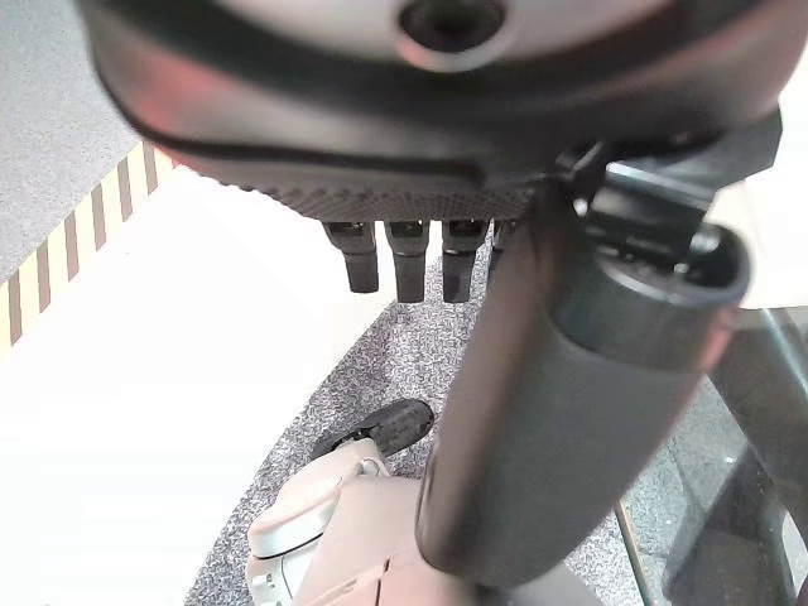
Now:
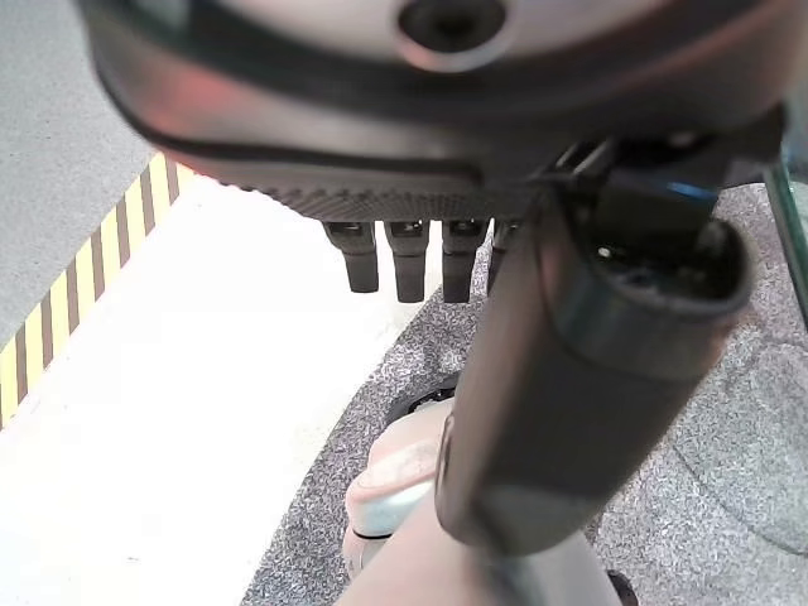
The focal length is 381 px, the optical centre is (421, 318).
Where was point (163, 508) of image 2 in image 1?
[85, 553]
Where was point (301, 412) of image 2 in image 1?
[227, 454]
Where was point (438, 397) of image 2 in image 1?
[358, 435]
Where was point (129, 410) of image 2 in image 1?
[48, 458]
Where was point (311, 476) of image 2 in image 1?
[236, 515]
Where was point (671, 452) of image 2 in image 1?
hidden
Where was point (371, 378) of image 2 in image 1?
[296, 419]
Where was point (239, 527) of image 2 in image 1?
[163, 567]
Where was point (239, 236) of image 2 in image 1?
[169, 286]
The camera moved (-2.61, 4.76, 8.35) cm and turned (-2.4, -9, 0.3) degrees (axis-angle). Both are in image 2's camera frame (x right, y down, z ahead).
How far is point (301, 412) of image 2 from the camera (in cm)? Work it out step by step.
Match in image 1: (227, 454)
Lens distortion: small
Without the rotation = (227, 454) rotated by (2.4, 9, -0.3) degrees = (300, 429)
Disparity in y = 429 − 412 = 17 px
Pixels from centre = 429 − 318 = 111 px
Depth = (focal length × move down − pixels from centre × move ahead) / disparity = (381 × 4.76 − 111 × 8.35) / 17 = (1813.56 − 926.85) / 17 = 886.71 / 17 = 52.2 cm
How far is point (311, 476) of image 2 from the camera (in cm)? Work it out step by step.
Match in image 1: (236, 515)
Lens distortion: small
Without the rotation = (236, 515) rotated by (2.4, 9, -0.3) degrees = (309, 485)
Disparity in y = 485 − 476 = 9 px, too small to triangulate
Depth by eye ≈ 51.0 cm
